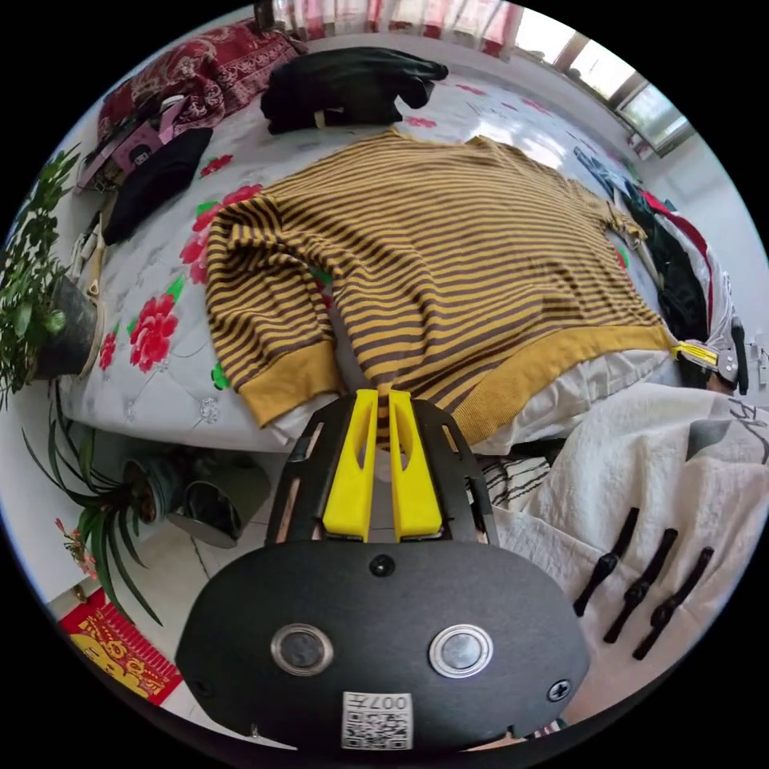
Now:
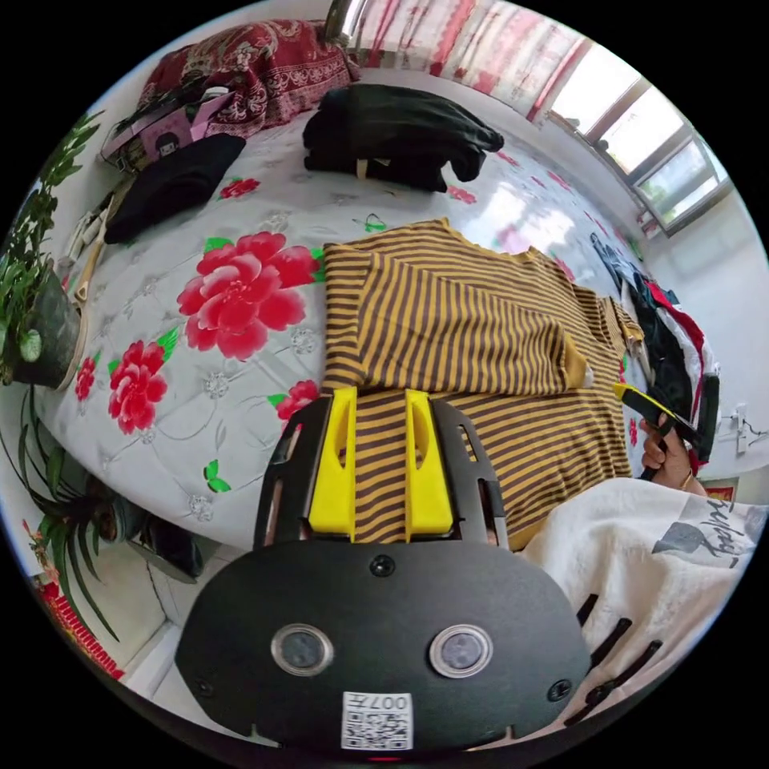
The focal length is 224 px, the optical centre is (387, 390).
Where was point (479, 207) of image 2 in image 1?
[441, 129]
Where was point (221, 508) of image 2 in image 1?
[226, 405]
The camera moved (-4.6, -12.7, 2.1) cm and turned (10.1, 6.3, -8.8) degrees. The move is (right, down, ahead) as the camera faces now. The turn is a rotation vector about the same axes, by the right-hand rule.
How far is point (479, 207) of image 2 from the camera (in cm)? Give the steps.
Match in image 1: (441, 129)
Lens distortion: too large to triangulate
Depth by eye ≈ 47.3 cm
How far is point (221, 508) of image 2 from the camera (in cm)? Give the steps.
Match in image 1: (226, 405)
Lens distortion: too large to triangulate
Depth by eye ≈ 22.2 cm
